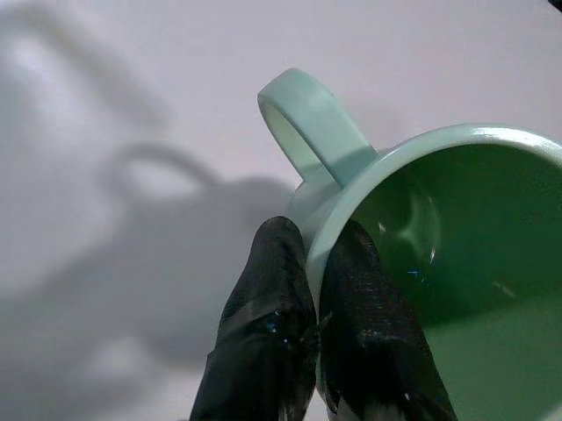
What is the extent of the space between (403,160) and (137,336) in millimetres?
130

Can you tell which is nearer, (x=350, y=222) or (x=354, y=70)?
(x=350, y=222)

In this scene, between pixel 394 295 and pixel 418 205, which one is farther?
pixel 418 205

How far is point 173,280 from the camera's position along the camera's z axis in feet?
0.521

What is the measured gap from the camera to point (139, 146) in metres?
0.165

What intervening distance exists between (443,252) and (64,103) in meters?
0.176

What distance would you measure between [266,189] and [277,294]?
0.124m

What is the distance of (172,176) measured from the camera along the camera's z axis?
0.168 m

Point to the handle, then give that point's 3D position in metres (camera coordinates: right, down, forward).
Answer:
(308, 127), at (0.006, -0.018, 0.082)

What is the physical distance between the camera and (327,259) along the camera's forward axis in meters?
0.075

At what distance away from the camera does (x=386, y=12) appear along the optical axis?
237 mm

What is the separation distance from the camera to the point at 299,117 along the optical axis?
8.3cm

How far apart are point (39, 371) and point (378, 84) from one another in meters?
0.224

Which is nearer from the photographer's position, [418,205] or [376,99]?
[418,205]

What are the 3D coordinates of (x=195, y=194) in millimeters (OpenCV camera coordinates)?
(-41, -6, 170)

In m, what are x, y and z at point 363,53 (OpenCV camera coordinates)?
(0.052, -0.096, 0.223)

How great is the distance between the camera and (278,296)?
6.2 centimetres

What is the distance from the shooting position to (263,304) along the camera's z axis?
0.200 feet
